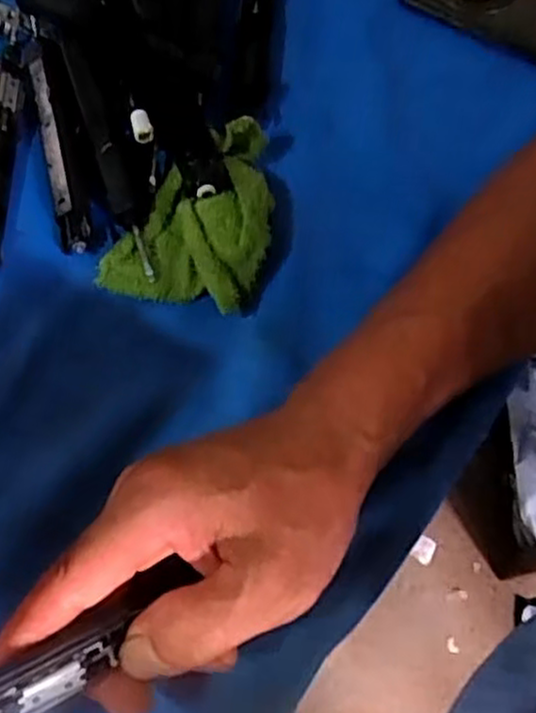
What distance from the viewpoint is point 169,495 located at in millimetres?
263

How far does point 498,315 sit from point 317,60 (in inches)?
8.18

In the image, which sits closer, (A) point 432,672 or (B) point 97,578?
(B) point 97,578

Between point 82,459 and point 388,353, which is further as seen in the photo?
point 82,459

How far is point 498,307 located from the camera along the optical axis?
32.2 centimetres

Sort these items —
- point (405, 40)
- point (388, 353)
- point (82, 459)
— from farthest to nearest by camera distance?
1. point (405, 40)
2. point (82, 459)
3. point (388, 353)

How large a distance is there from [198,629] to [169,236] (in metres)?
0.200

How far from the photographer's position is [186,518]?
10.40 inches

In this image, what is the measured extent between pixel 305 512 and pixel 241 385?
97mm

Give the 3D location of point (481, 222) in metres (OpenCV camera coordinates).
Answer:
(0.094, -0.062, 0.336)

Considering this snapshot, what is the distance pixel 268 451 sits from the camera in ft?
0.918

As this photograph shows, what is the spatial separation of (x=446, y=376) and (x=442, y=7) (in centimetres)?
26.4

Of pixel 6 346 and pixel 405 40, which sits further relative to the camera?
pixel 405 40

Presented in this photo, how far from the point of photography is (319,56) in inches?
17.13

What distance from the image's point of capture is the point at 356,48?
442 millimetres

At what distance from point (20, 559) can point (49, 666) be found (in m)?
0.073

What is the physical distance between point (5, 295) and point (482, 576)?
0.772 m

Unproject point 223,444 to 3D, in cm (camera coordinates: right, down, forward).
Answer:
(-1.8, 3.3, 28.4)

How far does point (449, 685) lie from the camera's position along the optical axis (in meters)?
0.917

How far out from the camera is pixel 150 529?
0.860ft

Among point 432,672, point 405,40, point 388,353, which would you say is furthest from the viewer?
point 432,672

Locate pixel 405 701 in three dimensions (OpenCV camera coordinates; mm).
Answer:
(153, 394, 907)

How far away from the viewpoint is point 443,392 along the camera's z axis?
0.320 meters
